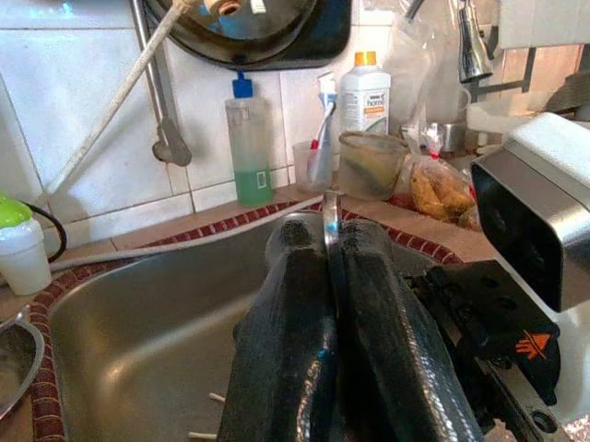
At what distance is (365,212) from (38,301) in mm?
434

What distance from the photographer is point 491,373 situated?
0.368 ft

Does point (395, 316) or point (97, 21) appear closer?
point (395, 316)

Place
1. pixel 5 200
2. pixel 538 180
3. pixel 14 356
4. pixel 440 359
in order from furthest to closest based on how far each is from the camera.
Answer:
pixel 5 200
pixel 14 356
pixel 538 180
pixel 440 359

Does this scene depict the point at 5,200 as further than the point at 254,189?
No

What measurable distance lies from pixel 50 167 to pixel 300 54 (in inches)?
16.06

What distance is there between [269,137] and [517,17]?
568 mm

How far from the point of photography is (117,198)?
0.537 m

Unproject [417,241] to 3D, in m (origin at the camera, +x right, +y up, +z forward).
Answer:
(0.154, -0.028, 0.479)

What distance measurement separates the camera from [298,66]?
65.1cm

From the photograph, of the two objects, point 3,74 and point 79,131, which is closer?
point 3,74

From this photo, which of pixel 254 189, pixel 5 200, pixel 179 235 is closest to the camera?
pixel 5 200

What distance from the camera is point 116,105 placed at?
1.504 ft

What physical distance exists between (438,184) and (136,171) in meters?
0.443

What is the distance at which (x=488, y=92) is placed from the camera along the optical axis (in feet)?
2.926

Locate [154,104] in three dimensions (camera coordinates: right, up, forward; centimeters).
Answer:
(-19.8, 16.0, 51.3)

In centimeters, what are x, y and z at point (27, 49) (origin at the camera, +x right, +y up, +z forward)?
(-31.8, 20.1, 43.8)

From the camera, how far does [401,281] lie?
7.1cm

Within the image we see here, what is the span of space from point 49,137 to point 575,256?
1.806 feet

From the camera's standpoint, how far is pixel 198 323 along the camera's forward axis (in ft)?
1.827

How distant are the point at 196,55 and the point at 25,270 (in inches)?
13.97

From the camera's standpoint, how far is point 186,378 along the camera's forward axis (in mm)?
488

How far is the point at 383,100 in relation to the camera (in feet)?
2.281
